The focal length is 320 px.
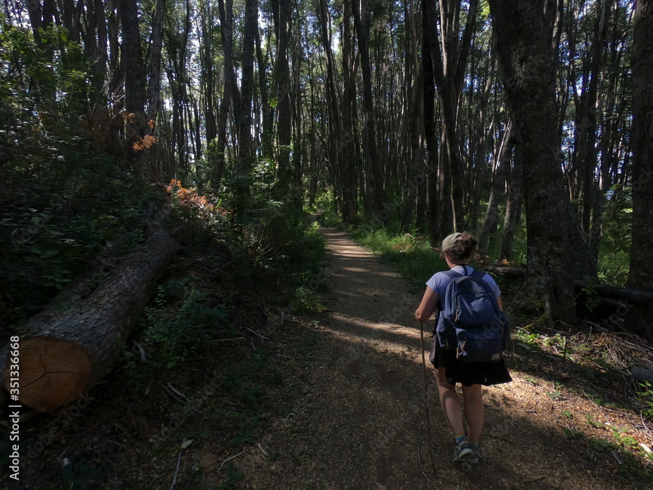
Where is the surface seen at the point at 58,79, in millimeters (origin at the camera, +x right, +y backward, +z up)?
(-4513, -5316, 2787)

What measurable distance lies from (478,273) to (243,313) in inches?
127

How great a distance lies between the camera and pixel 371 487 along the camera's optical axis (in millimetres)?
2322

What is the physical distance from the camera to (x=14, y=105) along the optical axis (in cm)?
465

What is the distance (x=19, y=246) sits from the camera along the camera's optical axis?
3.22 m

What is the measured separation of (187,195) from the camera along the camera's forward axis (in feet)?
20.0

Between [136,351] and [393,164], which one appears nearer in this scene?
[136,351]

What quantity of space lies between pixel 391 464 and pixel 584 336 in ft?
10.1

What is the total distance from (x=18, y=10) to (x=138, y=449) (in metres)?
16.9

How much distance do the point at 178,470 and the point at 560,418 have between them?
3323 mm

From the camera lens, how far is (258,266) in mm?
5680

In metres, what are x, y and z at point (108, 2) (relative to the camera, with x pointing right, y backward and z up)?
(-10.41, -15.05, 11.53)

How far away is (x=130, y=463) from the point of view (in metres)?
2.38

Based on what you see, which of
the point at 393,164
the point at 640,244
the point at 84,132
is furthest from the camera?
the point at 393,164

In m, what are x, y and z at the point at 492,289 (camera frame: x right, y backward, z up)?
(1.20, -2.28, -0.32)

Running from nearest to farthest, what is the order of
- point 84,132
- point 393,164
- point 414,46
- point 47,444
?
point 47,444, point 84,132, point 414,46, point 393,164

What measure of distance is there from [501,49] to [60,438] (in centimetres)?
646

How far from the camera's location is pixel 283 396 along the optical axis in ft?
10.9

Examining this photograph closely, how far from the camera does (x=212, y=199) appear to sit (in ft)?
19.7

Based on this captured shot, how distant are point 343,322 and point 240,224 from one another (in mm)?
2441

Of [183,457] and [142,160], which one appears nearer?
[183,457]

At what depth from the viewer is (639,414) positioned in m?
2.90
